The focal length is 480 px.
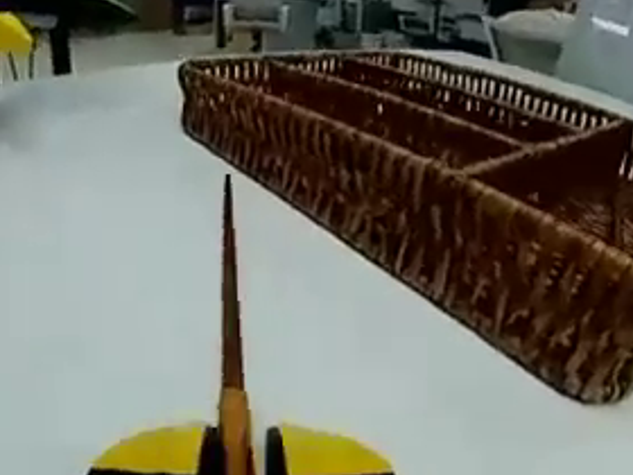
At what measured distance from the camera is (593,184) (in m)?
0.294

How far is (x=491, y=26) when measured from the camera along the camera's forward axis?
164.9 centimetres

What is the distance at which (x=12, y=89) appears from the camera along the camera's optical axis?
1.586 feet

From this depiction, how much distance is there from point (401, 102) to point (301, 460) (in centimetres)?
23.8

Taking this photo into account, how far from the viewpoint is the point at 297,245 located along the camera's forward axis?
221mm

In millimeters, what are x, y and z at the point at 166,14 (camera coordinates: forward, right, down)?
(5229, -1790, -2768)

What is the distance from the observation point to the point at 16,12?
0.323 metres

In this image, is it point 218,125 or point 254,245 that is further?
point 218,125

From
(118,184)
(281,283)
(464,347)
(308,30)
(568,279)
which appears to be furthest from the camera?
(308,30)

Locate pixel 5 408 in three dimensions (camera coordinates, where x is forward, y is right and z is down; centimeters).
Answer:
(11.8, -9.3, 5.5)

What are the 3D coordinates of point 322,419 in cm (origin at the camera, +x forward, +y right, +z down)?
(13.6, 0.3, 5.5)

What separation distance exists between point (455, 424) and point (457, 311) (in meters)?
0.052

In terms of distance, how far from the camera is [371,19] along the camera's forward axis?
5.173 metres

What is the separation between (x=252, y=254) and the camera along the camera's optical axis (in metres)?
0.212

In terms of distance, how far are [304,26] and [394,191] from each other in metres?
4.933

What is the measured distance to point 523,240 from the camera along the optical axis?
0.149 meters

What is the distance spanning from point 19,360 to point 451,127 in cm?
24.0

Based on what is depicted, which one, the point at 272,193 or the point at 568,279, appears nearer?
the point at 568,279

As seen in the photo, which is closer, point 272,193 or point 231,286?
point 231,286

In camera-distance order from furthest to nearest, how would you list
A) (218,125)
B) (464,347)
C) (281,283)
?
(218,125)
(281,283)
(464,347)

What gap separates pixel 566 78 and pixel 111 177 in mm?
970

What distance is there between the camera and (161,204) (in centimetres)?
24.5

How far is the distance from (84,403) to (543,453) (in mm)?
143
